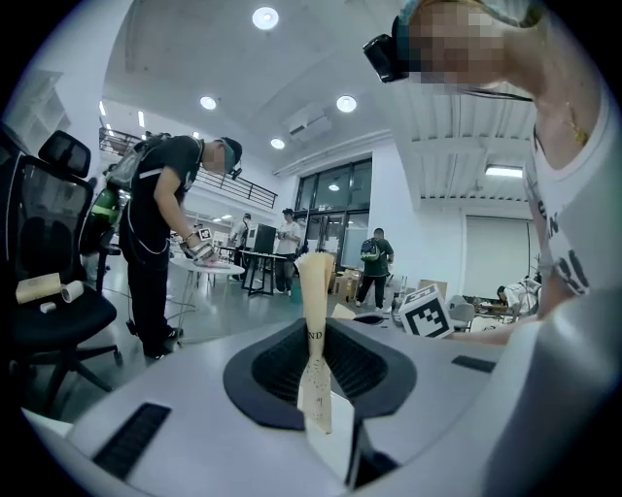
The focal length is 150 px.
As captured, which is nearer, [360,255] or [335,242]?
[360,255]

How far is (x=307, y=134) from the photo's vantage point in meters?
4.185

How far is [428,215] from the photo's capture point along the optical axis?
2775mm

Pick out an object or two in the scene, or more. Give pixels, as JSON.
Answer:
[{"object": "paper-wrapped toothbrush", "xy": [313, 301]}]

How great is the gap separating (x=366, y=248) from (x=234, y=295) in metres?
2.451

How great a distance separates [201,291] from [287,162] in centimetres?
586.1

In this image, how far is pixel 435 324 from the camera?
0.157 metres

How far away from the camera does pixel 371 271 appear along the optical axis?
2599 millimetres

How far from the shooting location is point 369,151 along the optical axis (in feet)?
12.548

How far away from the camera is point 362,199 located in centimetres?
423.2

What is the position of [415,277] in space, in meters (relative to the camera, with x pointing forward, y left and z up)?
(2.797, -2.312, -0.673)

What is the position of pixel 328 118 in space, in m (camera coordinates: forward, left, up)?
(3.641, -0.534, 3.945)

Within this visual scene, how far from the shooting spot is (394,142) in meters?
3.319

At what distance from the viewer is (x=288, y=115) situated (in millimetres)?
3824

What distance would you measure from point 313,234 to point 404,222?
118.65 inches

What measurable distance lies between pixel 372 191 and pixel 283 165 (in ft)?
13.656

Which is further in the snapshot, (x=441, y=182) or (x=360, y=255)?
(x=360, y=255)

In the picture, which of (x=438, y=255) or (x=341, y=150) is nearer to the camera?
(x=438, y=255)
